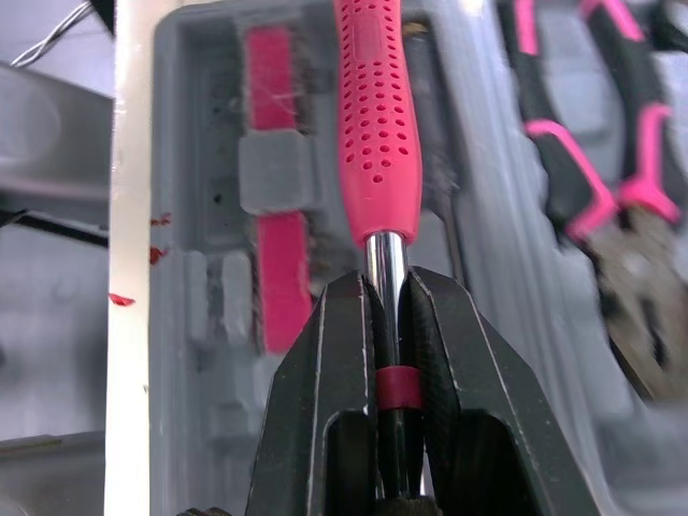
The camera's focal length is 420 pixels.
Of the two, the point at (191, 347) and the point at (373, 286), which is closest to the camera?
the point at (373, 286)

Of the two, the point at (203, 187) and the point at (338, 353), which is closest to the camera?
the point at (338, 353)

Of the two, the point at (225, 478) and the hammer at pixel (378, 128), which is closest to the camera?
the hammer at pixel (378, 128)

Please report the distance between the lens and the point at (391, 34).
12.1 centimeters

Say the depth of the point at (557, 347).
13.1 centimeters

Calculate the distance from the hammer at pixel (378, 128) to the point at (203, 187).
7.8 centimeters

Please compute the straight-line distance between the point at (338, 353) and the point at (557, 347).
9.5 centimeters

